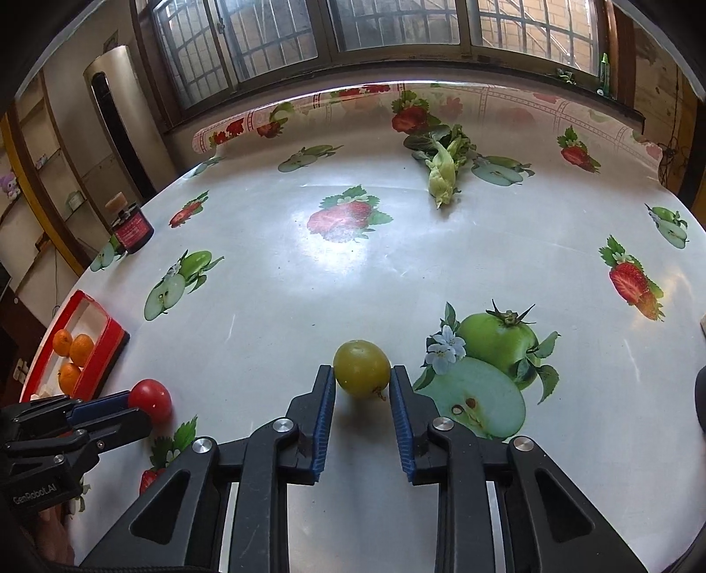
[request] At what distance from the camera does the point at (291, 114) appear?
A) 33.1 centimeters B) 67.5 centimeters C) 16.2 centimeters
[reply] A
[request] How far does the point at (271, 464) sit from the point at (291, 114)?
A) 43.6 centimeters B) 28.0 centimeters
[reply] A
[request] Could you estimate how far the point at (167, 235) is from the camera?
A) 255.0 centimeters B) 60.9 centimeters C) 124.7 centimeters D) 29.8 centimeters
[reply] D
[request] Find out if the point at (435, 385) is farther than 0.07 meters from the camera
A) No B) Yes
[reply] B
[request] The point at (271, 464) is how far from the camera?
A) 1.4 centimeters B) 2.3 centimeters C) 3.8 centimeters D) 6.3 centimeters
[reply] D
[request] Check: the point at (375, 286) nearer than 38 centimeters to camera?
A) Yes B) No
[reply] A
